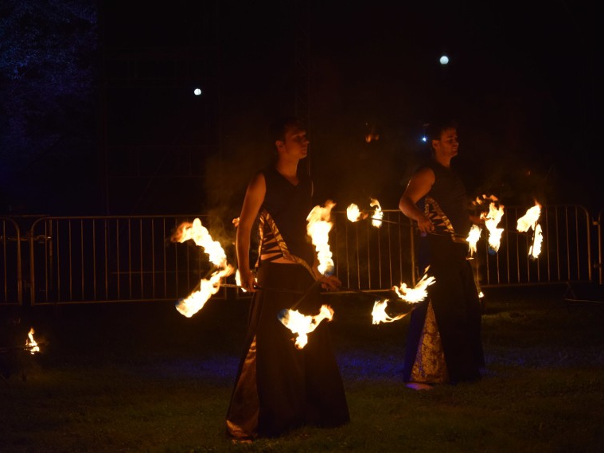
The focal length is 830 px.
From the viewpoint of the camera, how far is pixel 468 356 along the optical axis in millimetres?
6905

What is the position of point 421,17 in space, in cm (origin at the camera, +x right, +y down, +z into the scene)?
(280, -489, 1941)

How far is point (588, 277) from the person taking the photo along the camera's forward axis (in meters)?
14.0

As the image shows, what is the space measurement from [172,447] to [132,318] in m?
6.99

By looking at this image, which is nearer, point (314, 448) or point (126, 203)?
point (314, 448)

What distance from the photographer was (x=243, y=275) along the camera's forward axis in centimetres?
519

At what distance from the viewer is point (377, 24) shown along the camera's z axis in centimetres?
1943

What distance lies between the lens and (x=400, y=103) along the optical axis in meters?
19.0

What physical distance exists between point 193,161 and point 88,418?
1289 cm

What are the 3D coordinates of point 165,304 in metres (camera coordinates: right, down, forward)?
(-2.32, 1.33, 14.15)

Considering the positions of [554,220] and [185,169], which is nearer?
[554,220]

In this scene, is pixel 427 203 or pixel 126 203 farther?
pixel 126 203

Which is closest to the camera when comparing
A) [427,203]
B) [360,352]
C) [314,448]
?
[314,448]

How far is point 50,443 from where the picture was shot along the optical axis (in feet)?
18.5

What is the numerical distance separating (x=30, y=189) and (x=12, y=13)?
4.53m

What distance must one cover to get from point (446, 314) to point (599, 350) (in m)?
2.61

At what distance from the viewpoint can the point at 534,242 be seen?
9.00 meters

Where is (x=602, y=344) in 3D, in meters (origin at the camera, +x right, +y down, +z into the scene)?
(3.23, 1.27, 8.86)

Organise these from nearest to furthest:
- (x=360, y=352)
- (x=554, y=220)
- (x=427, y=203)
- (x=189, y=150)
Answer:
(x=427, y=203)
(x=360, y=352)
(x=554, y=220)
(x=189, y=150)

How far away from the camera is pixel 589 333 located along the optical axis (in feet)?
31.4

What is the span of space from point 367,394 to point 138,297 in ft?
34.1

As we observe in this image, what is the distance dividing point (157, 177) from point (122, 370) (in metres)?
10.5

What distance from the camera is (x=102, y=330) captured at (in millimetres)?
10894
